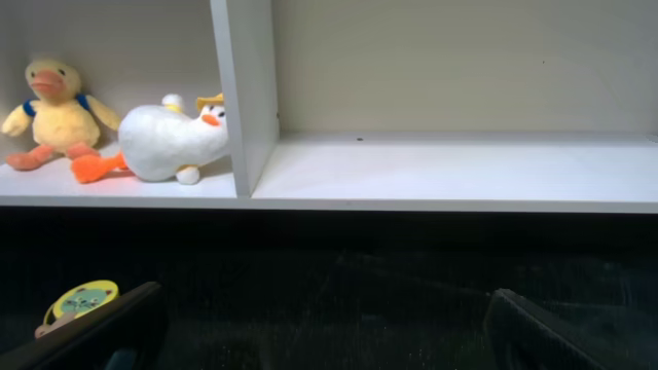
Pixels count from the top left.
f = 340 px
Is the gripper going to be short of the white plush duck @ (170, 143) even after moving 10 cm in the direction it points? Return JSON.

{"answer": true}

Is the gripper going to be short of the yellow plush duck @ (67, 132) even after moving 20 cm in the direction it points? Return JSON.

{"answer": true}

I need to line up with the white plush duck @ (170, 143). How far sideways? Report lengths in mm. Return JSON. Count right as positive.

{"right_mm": -158}

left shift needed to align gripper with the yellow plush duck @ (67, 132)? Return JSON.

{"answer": true}

